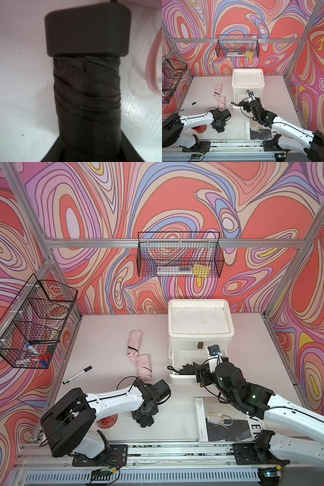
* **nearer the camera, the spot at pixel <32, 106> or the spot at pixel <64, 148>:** the spot at pixel <64, 148>
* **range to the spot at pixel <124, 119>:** 8.6cm
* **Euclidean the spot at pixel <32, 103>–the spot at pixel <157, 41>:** 12.5cm
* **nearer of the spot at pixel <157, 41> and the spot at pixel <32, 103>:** the spot at pixel <157, 41>
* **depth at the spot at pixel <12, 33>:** 8.6cm
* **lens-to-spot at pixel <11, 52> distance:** 9.1cm
